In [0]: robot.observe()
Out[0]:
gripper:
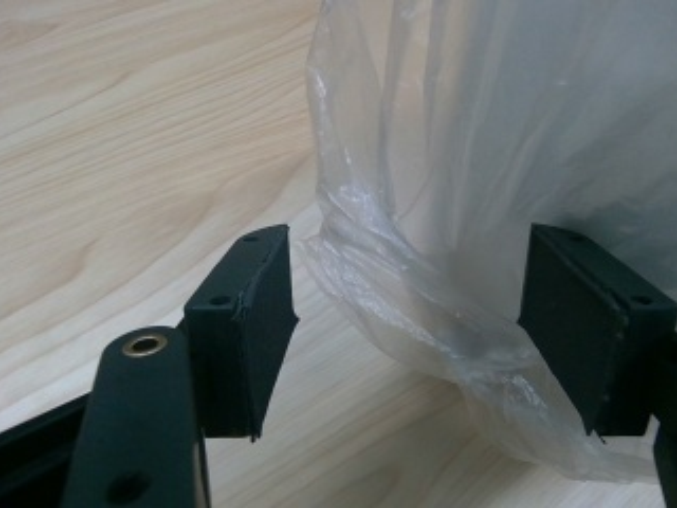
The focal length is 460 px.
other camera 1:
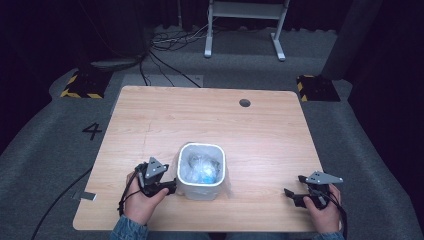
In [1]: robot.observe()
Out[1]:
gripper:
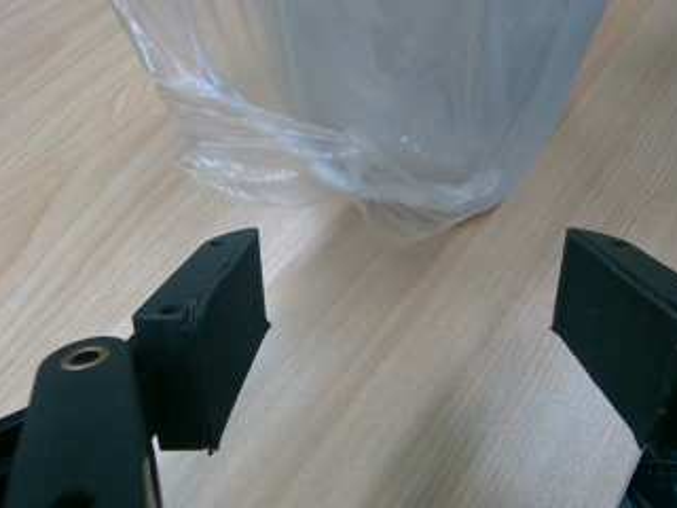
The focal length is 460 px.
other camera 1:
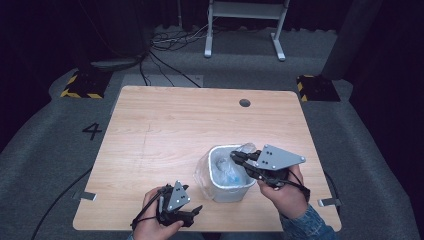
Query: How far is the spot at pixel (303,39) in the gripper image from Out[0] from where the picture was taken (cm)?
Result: 26.4 cm
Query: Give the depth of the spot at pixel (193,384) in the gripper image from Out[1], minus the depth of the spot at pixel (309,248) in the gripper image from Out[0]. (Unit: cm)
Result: -10.5 cm
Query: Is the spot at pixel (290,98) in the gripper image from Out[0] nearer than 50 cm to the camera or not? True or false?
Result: True
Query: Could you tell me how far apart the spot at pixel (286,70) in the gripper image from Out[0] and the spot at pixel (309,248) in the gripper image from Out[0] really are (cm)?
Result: 11.7 cm
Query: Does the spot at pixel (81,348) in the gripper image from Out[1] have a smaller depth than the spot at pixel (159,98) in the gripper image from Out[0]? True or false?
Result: True
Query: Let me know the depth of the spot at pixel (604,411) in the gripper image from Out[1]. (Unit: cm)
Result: 14.4 cm
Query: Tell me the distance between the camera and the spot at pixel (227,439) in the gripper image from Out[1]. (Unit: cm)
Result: 15.7 cm
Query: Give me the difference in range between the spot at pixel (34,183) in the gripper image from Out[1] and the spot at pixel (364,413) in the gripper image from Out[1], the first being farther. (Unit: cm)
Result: 7.4 cm
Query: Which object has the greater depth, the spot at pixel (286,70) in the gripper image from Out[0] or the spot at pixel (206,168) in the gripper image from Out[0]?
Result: The spot at pixel (286,70) in the gripper image from Out[0]
